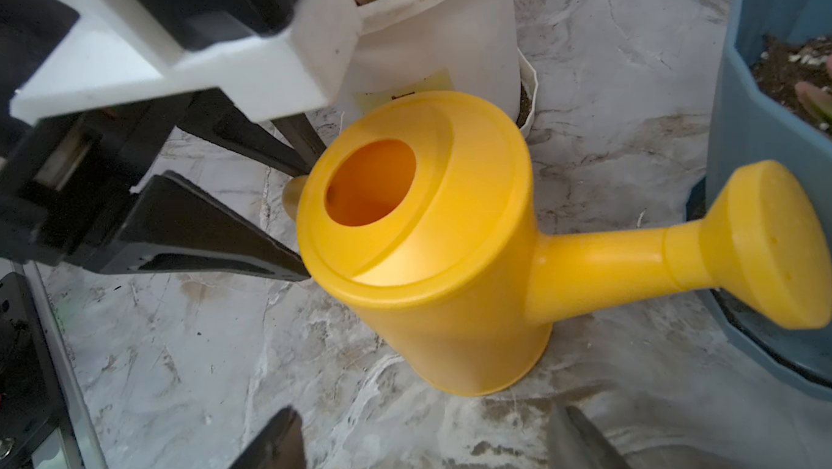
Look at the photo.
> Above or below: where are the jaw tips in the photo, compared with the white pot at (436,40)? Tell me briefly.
The jaw tips appear below the white pot at (436,40) in the photo.
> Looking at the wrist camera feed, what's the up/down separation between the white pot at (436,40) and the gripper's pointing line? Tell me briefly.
Moving 0.06 m up aligns it.
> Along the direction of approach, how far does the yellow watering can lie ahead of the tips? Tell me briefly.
0.05 m ahead.
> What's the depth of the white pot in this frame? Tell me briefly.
Depth: 0.22 m.
